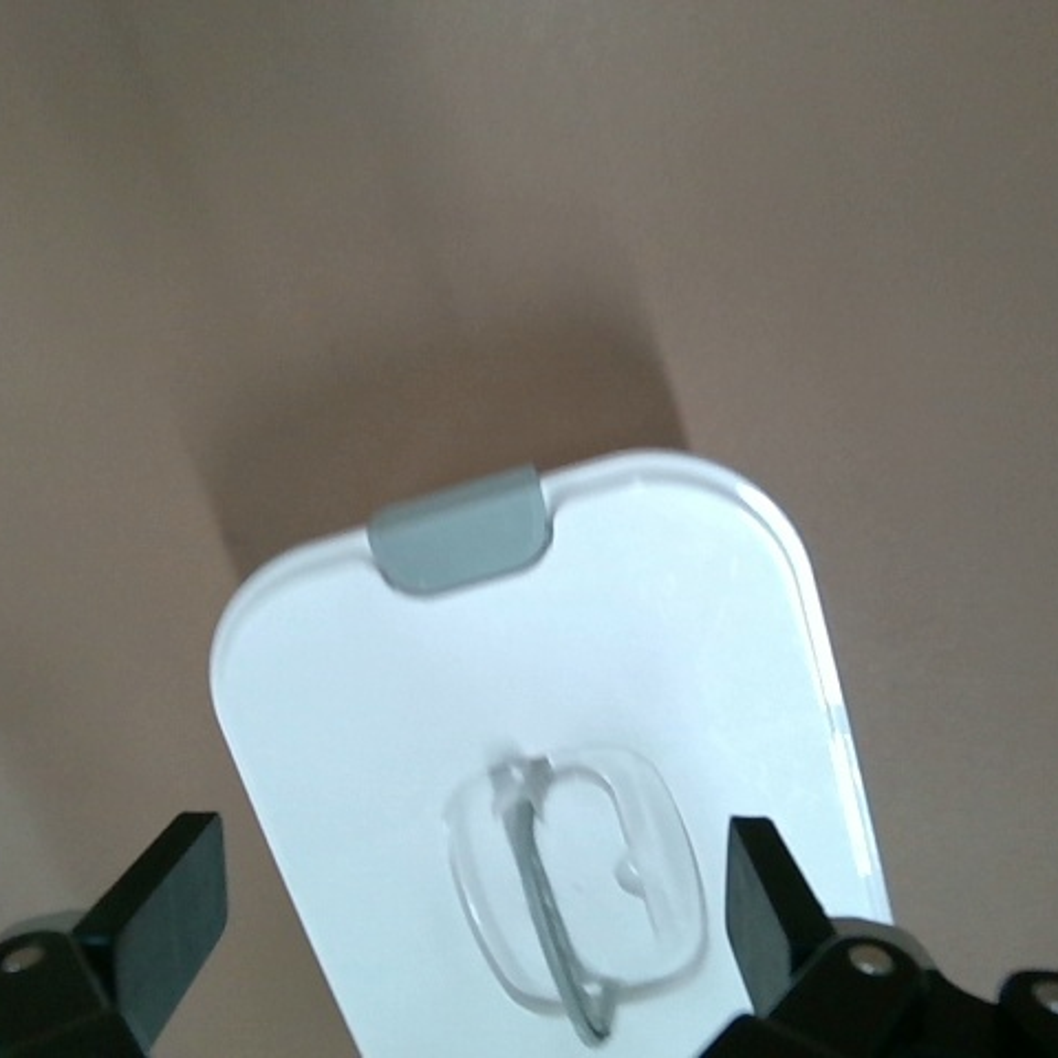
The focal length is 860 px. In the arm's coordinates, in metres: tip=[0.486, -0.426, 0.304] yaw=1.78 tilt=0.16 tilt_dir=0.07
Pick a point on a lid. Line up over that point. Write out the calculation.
Lid: at (505, 704)
Going straight down, the gripper lands at: (510, 603)
Gap right in the image ≈ -0.003 m
Gap up in the image ≈ -0.041 m
Image right, in the arm's axes = (cos(yaw), sin(yaw)) = (cos(1.78), sin(1.78)) = (-0.208, 0.978)
Image up, in the arm's axes = (-sin(yaw), cos(yaw)) = (-0.978, -0.208)
Move = gap right × image right + gap up × image up = -0.003 × (-0.208, 0.978) + (-0.041) × (-0.978, -0.208) = (0.041, 0.006) m
Goal = tip + move = (0.486, -0.426) + (0.041, 0.006) = (0.527, -0.420) m
Distance to move = √(0.041² + 0.006²) = 0.041 m
Lined up already (within 0.02 m)? 0.041 ≥ 0.02, so no
